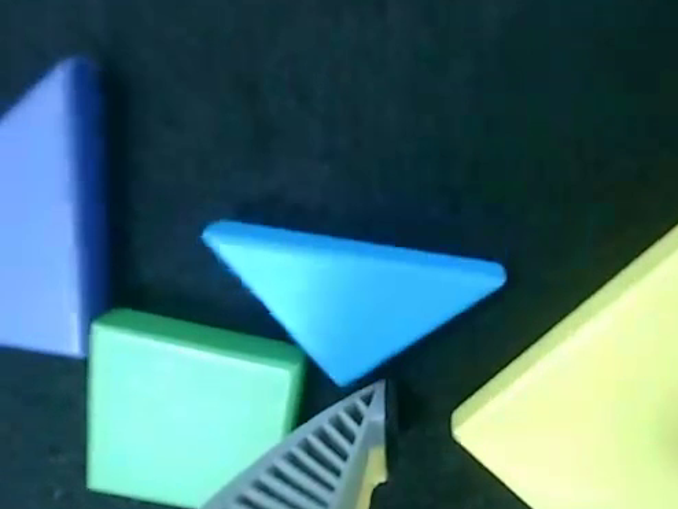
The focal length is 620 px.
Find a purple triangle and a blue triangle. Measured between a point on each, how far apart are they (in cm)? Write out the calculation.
Purple triangle: at (56, 216), depth ≈ 9.3 cm
Blue triangle: at (350, 292), depth ≈ 9.7 cm
Gap across the image ≈ 4.5 cm
Depth gap = 9.7 - 9.3 = 0.4 cm
Distance = √(gap across the image² + depth gap²) = √(4.5² + 0.4²) = 4.5 cm
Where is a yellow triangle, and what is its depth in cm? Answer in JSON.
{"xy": [645, 423], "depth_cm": 10.4}
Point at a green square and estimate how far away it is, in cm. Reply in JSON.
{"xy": [185, 404], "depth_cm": 10.3}
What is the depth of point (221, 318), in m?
0.106
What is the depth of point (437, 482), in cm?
11.8
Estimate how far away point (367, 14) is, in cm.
8.8
